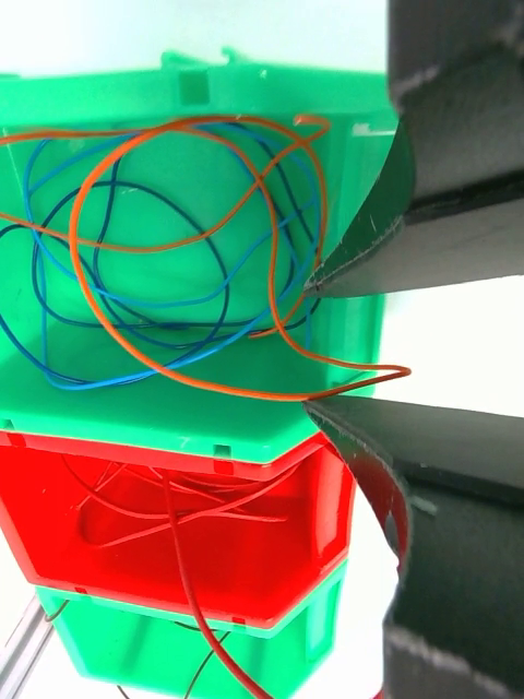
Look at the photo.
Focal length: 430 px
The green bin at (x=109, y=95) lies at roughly 11 centimetres from the camera.
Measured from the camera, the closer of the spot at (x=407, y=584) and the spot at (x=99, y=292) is the spot at (x=407, y=584).
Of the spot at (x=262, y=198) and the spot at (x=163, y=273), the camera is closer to the spot at (x=262, y=198).
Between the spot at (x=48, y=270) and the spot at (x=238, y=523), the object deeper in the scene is the spot at (x=238, y=523).
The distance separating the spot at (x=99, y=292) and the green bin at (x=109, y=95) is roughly 12 centimetres.
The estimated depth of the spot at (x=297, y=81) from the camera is 11 centimetres.
